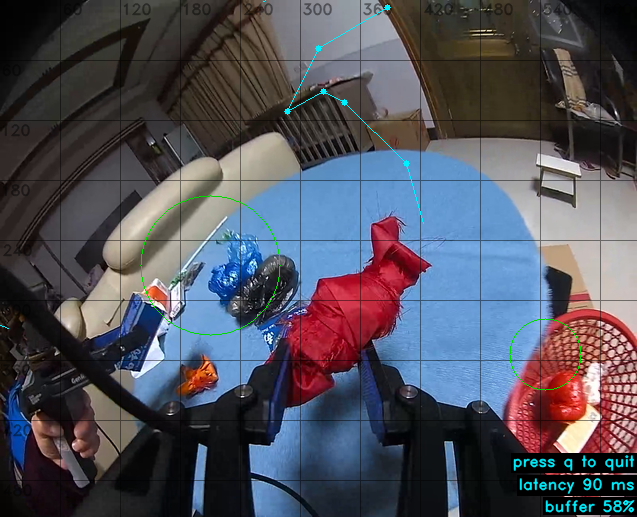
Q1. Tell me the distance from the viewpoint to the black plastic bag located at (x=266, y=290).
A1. 13.1 inches.

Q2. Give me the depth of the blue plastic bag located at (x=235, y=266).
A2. 15.1 inches.

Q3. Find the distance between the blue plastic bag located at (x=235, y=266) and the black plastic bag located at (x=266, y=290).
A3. 3.6 inches.

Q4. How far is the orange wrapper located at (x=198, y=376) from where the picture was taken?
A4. 11.4 inches.

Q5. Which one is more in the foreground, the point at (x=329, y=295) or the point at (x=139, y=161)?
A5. The point at (x=329, y=295).

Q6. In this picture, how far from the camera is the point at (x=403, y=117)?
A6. 67.9 inches.

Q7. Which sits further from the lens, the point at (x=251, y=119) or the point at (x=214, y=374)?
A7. The point at (x=251, y=119).

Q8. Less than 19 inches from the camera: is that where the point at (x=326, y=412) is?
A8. Yes.

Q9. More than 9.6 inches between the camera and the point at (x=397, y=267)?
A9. No.

